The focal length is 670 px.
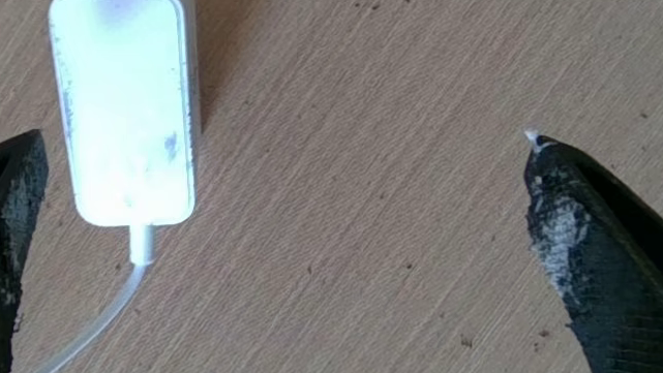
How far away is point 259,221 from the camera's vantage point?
0.212 metres

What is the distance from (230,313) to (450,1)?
121 millimetres

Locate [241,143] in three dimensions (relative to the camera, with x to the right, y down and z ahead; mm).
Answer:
(-29, -14, 210)

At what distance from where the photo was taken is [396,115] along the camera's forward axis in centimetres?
21.6

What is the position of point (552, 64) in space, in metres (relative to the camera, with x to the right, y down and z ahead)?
(0.068, -0.038, 0.220)

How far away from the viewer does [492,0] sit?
21.7 cm

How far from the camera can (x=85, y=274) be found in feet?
0.679

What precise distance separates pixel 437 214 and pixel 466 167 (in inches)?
0.68

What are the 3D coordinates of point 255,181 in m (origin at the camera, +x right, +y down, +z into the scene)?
(-0.025, -0.002, 0.212)

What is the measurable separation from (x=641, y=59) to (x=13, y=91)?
19.9 centimetres

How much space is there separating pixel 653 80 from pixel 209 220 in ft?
0.481

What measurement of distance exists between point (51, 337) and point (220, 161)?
8.0 cm

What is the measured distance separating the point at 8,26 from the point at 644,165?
0.678 ft

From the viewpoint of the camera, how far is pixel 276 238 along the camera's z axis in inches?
8.40

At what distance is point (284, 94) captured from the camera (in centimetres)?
21.1

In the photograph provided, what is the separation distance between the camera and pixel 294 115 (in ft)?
0.695

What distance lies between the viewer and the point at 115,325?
0.210 meters

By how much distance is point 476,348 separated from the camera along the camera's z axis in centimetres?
22.4
